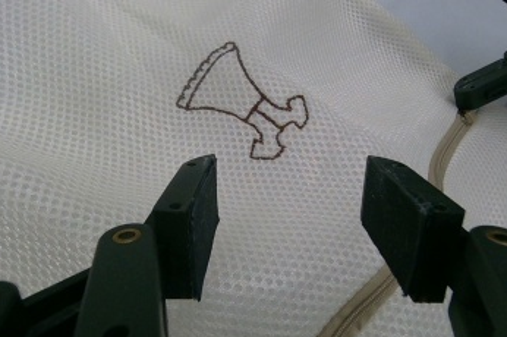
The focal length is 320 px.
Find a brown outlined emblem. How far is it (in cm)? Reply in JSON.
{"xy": [221, 90], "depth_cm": 19.6}
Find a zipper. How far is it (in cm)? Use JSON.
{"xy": [350, 318], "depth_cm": 15.0}
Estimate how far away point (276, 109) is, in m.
0.193
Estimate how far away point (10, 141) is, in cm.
15.7
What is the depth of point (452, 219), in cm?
7.2
